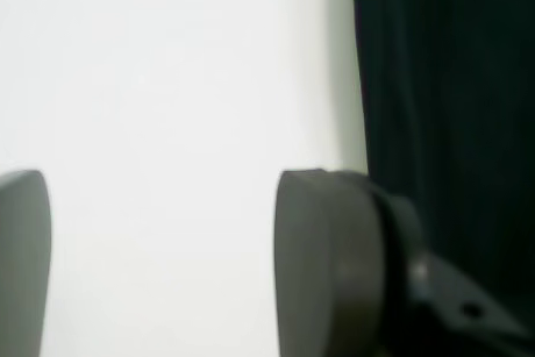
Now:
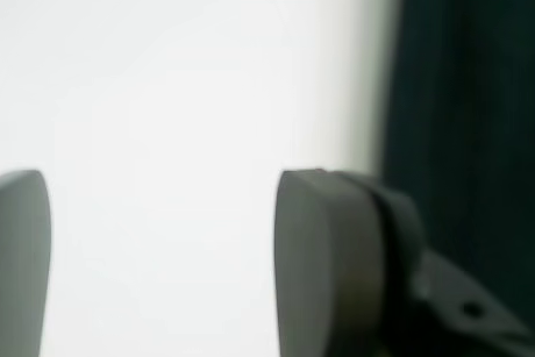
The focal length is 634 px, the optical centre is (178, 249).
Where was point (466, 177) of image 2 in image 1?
out of view
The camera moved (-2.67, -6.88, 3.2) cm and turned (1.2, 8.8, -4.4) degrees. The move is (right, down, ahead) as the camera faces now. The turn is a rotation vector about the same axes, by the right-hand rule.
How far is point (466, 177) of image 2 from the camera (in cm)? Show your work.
Match in image 1: out of view, so can't triangulate
Depth by eye ≈ 20.1 cm
